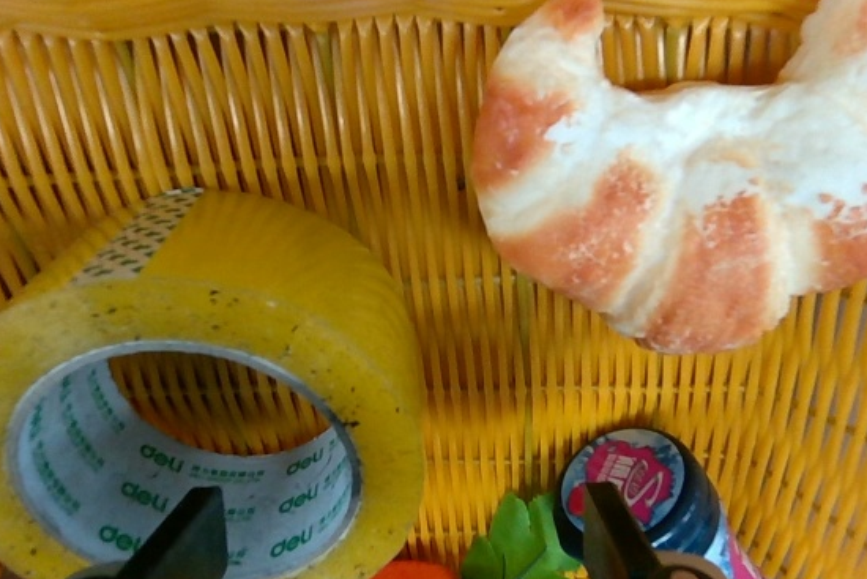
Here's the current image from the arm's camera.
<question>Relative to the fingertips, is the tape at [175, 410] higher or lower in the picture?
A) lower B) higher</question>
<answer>B)</answer>
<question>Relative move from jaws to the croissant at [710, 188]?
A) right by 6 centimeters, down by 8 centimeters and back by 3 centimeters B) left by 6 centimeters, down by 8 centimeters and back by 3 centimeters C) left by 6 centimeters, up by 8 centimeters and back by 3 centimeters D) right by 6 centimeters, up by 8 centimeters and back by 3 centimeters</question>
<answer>D)</answer>
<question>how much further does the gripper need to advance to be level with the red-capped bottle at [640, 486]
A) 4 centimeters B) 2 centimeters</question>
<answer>B)</answer>
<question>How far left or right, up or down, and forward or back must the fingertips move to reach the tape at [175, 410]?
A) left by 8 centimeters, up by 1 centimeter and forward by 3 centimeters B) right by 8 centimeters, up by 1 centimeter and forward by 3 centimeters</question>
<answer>A)</answer>
